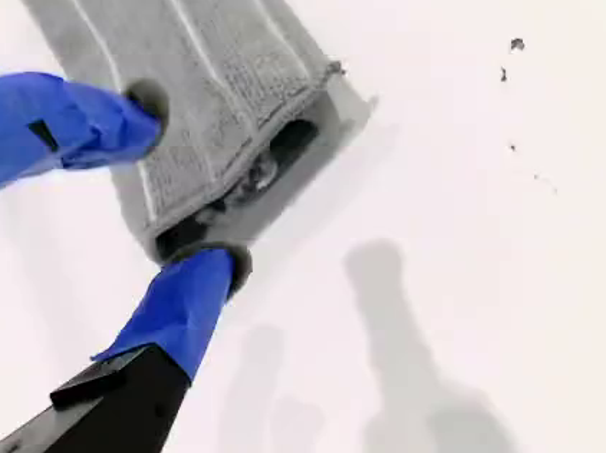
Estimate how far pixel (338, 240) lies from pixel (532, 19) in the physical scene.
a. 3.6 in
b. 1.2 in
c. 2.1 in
a
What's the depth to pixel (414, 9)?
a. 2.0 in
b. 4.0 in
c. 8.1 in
c
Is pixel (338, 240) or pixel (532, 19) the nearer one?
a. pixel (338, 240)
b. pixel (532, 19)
b
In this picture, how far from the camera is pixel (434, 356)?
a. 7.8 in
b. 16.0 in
a
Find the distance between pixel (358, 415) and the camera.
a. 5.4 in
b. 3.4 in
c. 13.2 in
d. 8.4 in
d
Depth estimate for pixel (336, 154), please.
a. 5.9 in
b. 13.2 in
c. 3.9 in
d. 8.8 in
d
